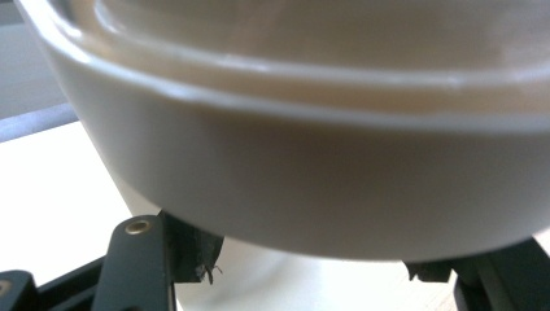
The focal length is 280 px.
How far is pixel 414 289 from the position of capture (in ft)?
0.63

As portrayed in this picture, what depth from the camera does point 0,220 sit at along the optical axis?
0.27 metres

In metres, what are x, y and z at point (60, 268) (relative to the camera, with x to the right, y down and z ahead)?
(-0.171, 0.090, 0.222)

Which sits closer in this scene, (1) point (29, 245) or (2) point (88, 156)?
(1) point (29, 245)

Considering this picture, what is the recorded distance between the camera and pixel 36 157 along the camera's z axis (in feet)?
1.12

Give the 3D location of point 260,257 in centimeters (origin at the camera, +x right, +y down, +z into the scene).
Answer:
(-1.1, 7.3, 20.3)

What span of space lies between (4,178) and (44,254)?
0.15m

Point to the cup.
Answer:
(311,195)

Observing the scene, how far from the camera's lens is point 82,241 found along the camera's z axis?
24.1 cm

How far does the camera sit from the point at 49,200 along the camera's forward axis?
28.2 centimetres

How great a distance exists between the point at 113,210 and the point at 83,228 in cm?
2.7

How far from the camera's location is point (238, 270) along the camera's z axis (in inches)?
7.71

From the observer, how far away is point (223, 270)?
0.20 m

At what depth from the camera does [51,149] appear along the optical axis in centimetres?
35.4

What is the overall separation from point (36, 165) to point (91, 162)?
0.07 m

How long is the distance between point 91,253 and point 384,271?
231mm
